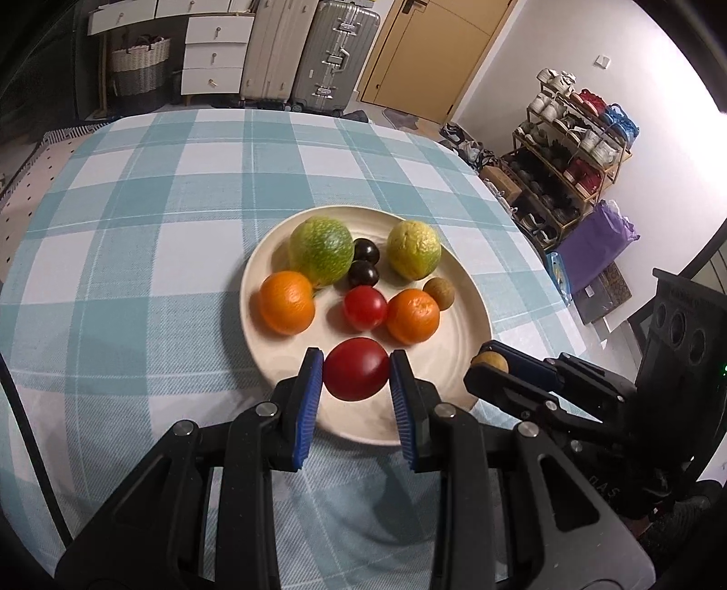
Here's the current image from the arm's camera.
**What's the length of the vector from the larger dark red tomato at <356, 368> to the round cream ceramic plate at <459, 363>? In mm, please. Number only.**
149

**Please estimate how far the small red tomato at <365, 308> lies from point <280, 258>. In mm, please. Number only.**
82

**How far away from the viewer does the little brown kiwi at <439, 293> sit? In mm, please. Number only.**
240

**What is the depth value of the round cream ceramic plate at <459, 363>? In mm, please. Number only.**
230

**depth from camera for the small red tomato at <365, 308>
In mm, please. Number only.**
203

